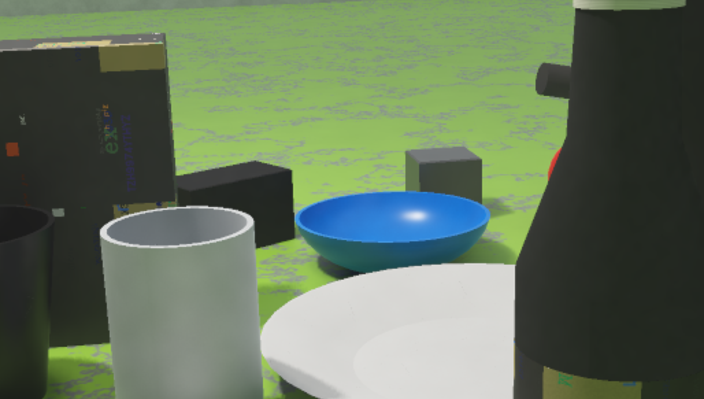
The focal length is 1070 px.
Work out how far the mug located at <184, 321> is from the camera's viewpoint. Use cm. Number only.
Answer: 47.4
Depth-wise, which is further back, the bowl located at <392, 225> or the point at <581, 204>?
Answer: bowl located at <392, 225>
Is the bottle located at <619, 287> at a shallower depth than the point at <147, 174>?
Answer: yep
